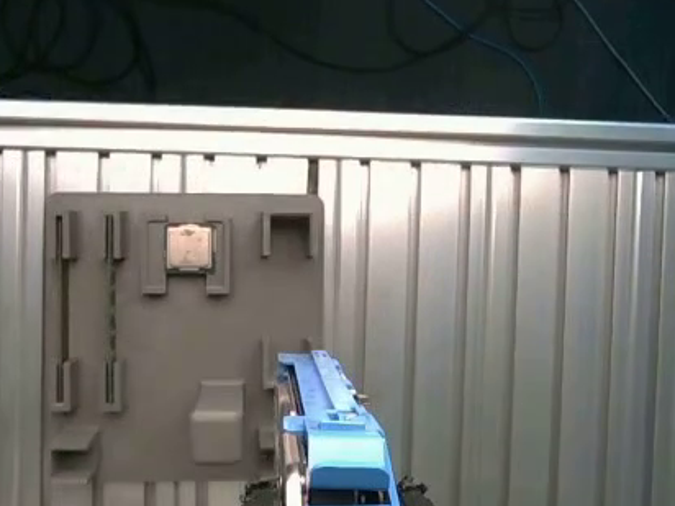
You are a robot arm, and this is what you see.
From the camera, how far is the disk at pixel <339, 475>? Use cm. It's about 13.5 cm away.
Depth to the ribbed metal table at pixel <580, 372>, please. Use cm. Roughly 51.5 cm from the viewpoint.
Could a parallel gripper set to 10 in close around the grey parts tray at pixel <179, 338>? Yes
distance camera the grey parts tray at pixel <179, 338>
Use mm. About 490 mm from the camera.
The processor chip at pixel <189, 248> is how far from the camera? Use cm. 47.6 cm.
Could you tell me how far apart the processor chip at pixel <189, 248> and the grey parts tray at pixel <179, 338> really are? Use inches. Around 2.7 in, point to point.
